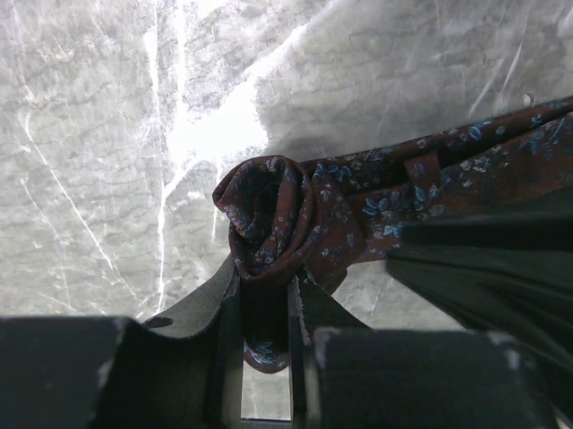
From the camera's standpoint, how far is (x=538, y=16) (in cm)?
12.9

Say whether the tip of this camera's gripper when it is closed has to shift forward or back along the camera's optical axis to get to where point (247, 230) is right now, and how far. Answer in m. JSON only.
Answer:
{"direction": "back", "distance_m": 0.022}

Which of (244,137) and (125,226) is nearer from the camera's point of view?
(244,137)

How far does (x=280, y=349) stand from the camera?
0.416 feet

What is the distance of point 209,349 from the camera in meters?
0.062

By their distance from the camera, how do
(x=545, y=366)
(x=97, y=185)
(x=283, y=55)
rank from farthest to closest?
(x=97, y=185) → (x=283, y=55) → (x=545, y=366)

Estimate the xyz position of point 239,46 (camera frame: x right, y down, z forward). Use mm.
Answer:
(-19, -71, 145)

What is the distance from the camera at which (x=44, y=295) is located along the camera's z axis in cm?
24.2

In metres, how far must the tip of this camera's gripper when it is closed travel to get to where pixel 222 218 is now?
0.053

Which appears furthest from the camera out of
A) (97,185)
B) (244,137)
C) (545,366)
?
(97,185)

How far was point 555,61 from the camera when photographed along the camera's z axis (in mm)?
136

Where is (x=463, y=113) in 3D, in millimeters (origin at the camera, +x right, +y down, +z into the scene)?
(76, -45, 149)

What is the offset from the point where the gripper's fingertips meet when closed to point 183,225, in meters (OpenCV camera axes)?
(-0.051, -0.013, 0.047)

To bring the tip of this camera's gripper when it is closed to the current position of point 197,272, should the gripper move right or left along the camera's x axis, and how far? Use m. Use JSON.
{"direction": "left", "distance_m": 0.048}

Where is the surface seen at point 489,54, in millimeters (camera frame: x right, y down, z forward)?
(80, -64, 137)

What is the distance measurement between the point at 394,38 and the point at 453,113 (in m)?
0.041

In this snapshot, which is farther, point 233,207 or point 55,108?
point 55,108

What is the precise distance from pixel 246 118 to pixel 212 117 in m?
0.016

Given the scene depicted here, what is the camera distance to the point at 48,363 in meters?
0.032

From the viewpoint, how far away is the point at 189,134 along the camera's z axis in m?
0.168

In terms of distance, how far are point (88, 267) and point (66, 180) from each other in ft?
0.207

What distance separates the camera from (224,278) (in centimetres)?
10.9

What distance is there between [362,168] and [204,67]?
0.082m

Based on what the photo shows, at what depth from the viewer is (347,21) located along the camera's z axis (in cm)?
13.6

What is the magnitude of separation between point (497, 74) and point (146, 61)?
0.147 m

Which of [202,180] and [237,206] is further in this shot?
[202,180]

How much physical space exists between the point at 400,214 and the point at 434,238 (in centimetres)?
3.8
